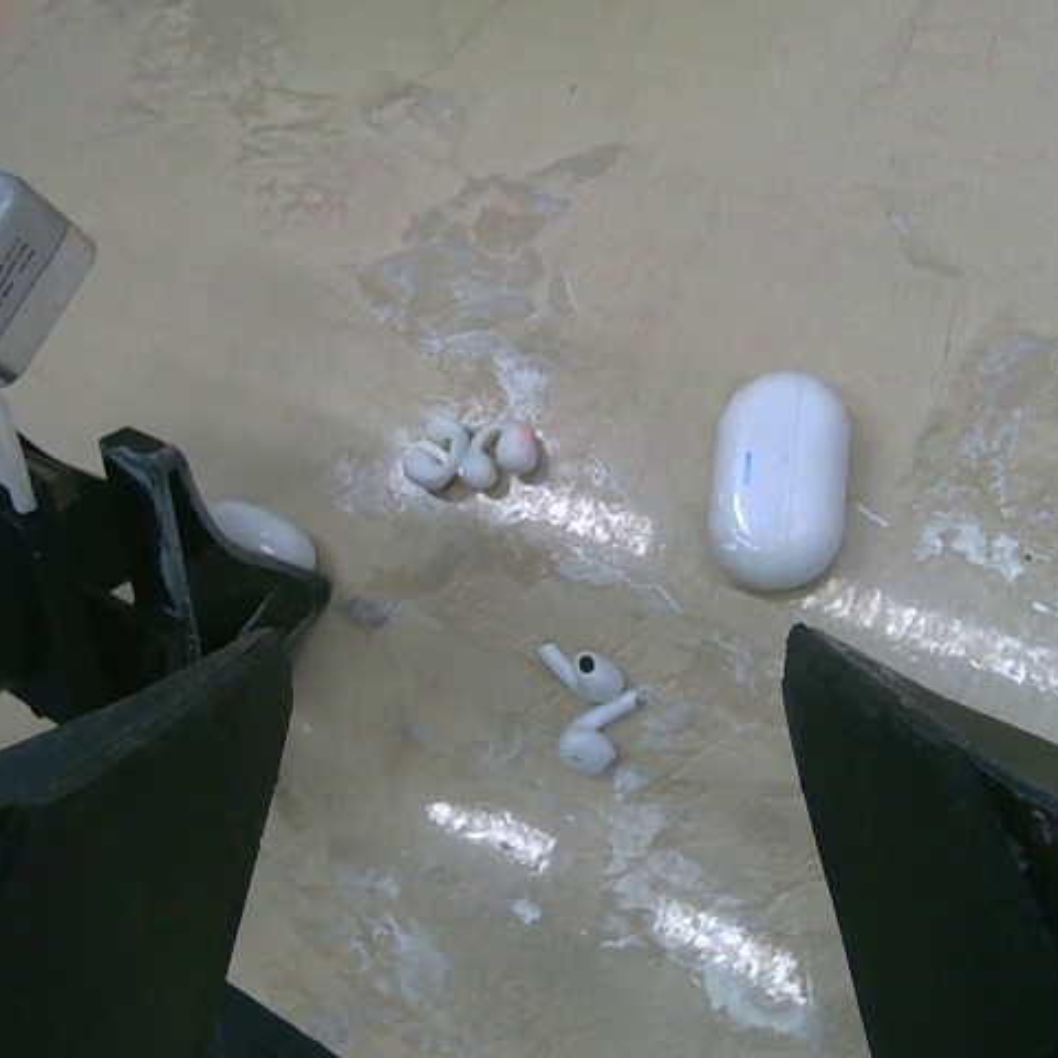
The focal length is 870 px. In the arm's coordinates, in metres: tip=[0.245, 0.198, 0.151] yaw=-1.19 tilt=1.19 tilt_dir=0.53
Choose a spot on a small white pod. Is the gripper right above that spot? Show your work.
Small white pod: at (781, 439)
Where the gripper would land: (691, 715)
Gap right in the picture ≈ 0.036 m
Gap up in the picture ≈ 0.076 m
Picture right, in the arm's axes = (cos(yaw), sin(yaw)) = (cos(-1.19), sin(-1.19)) = (0.372, -0.928)
Picture up, in the arm's axes = (-sin(yaw), cos(yaw)) = (0.928, 0.372)
Move = gap right × picture right + gap up × picture up = 0.036 × (0.372, -0.928) + 0.076 × (0.928, 0.372) = (0.084, -0.005) m
Goal = tip + move = (0.245, 0.198) + (0.084, -0.005) = (0.329, 0.193) m
Length of the move = √(0.084² + (-0.005)²) = 0.084 m
Lined up (within 0.02 m)? 0.084 ≥ 0.02, so no
